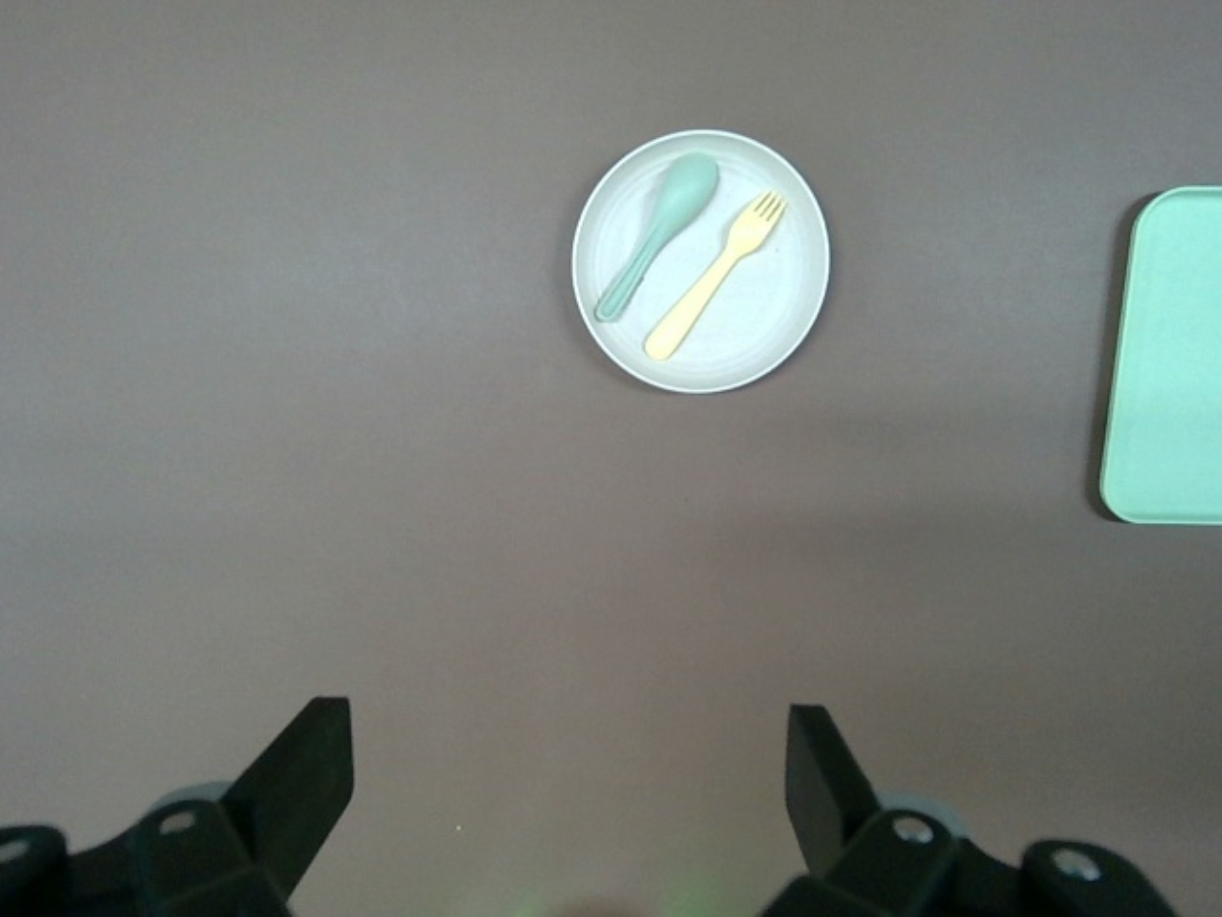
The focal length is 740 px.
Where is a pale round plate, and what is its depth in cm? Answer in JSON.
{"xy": [764, 316], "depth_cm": 59.7}
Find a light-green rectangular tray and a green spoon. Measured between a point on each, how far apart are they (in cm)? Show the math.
Light-green rectangular tray: pixel (1169, 352), depth ≈ 58.1 cm
Green spoon: pixel (653, 237), depth ≈ 58.2 cm
Offset in the image plane ≈ 41.9 cm
Depth offset = 58.2 - 58.1 = 0.1 cm
Straight-line distance = √(offset in the image plane² + depth offset²) = √(41.9² + 0.1²) = 41.9 cm
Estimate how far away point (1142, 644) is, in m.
0.631
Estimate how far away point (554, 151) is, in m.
0.586
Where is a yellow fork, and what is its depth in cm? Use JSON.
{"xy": [711, 281], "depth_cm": 59.1}
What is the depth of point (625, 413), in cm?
61.7
